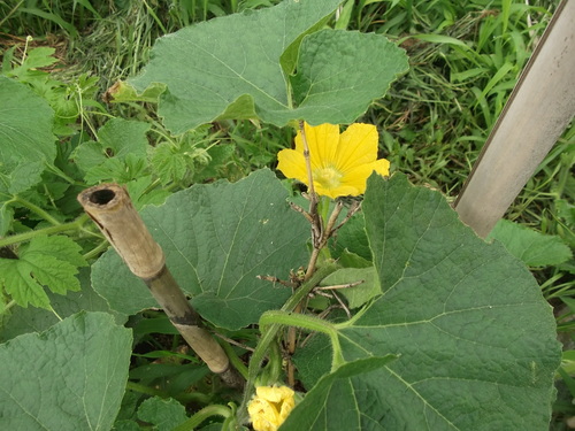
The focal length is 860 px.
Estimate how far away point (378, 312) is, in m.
0.670
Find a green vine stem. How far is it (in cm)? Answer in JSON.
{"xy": [274, 331], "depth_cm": 69.4}
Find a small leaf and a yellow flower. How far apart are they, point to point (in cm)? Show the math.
Small leaf: at (114, 152), depth ≈ 103.0 cm
Yellow flower: at (335, 159), depth ≈ 81.7 cm
Gap across the image ≈ 25.3 cm
Depth gap = 103.0 − 81.7 = 21.3 cm
Straight-line distance = √(gap across the image² + depth gap²) = √(25.3² + 21.3²) = 33.1 cm
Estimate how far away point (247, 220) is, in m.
0.803
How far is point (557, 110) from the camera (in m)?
0.638
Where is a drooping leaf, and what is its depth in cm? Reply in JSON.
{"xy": [216, 251], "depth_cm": 79.3}
